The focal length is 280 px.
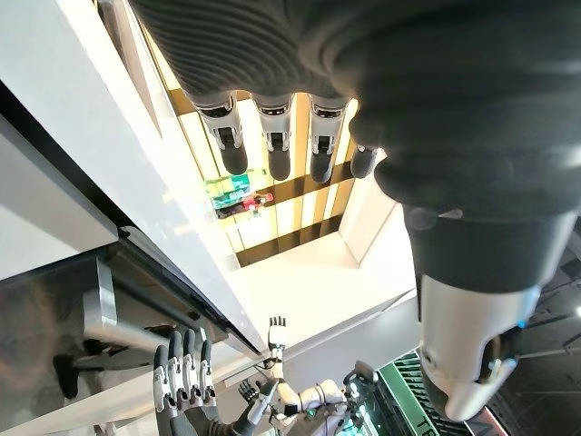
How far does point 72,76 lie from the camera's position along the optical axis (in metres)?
0.123

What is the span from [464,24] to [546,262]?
60 mm

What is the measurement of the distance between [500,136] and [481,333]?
68 mm

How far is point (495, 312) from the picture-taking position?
0.085 metres

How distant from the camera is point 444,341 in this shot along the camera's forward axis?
0.108 m

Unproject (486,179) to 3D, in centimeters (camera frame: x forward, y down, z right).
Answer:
(6.1, -1.2, 4.0)

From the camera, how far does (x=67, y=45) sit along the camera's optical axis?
0.114 metres

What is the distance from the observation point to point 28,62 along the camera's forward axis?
0.366 ft

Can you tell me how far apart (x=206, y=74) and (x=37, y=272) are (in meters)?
0.256

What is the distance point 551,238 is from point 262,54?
0.279ft

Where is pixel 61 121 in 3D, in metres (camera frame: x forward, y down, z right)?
(0.135, -0.054, -0.111)

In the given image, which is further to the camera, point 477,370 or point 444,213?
point 477,370

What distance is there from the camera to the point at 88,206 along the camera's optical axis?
0.685 ft

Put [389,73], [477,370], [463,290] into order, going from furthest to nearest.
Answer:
[477,370] > [463,290] > [389,73]

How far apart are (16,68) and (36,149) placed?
0.220ft

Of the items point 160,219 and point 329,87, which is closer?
point 329,87

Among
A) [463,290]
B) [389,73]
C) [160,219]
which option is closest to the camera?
[389,73]

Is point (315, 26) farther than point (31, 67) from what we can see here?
No

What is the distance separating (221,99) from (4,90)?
0.111 m

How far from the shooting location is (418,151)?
0.213 ft

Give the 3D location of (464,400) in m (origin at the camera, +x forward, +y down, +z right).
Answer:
(0.156, 0.090, 0.091)

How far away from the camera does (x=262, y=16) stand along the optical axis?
6.6cm

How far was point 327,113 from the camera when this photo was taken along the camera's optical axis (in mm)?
142
